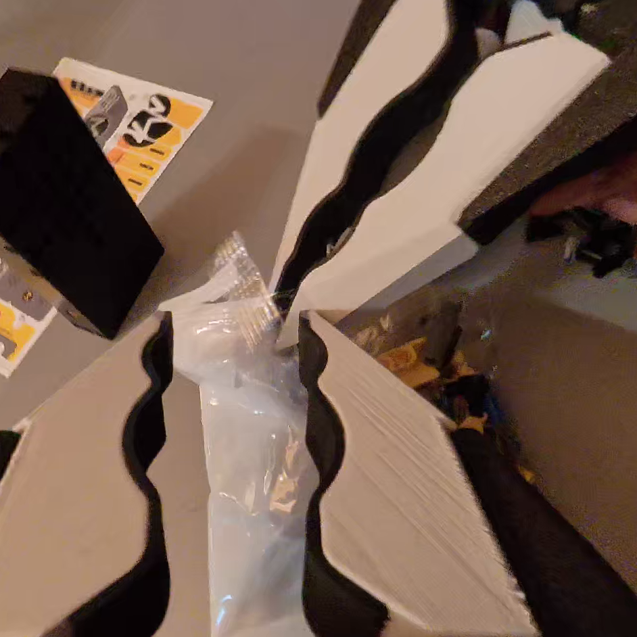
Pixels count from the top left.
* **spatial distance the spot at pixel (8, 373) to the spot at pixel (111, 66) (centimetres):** 21.3
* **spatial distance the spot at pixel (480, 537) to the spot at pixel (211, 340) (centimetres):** 10.2
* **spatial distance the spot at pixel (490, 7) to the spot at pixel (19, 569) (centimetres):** 16.9
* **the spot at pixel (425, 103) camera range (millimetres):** 157
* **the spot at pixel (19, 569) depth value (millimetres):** 62
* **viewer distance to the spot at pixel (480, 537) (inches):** 3.0
